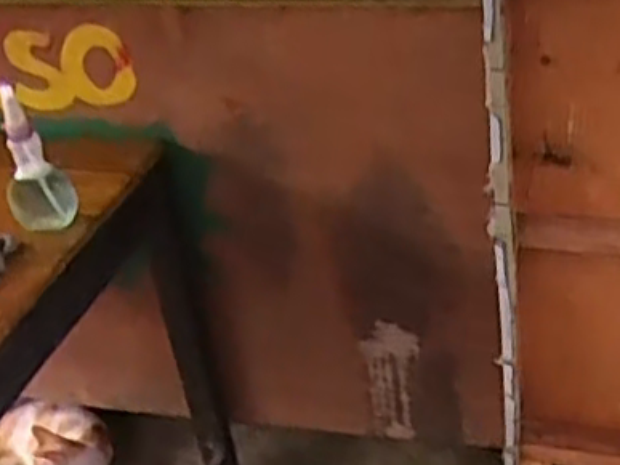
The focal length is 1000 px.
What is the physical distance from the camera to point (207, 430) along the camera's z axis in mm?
1936

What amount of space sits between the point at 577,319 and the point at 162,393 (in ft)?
3.095

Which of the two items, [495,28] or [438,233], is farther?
[438,233]

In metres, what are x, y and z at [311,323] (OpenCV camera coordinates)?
(0.003, 0.151, 1.670)

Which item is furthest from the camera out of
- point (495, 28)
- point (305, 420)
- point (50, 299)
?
point (305, 420)

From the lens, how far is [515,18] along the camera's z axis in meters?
1.023

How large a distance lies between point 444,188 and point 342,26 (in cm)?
36.2

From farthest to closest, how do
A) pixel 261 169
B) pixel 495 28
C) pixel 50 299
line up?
pixel 261 169, pixel 50 299, pixel 495 28

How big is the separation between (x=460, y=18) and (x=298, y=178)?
0.459 metres

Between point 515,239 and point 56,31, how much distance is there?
705 mm

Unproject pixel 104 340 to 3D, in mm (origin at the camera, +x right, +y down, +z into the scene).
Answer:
(-375, 198, 1852)

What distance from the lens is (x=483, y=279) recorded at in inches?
61.88

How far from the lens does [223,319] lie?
1.739 metres

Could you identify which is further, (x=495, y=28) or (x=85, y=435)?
(x=85, y=435)

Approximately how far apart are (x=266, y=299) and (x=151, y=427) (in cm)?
61.8

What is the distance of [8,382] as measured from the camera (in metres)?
1.438

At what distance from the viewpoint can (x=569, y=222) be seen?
1209 millimetres

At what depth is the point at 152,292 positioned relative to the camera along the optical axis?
1726mm

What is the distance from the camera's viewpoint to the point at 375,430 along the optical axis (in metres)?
1.828

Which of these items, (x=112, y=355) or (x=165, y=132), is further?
(x=112, y=355)

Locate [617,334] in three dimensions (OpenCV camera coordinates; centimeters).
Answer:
(40.2, 13.3, 128.4)

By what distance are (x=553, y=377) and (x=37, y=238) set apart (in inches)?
28.72

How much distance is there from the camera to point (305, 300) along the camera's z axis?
64.54 inches
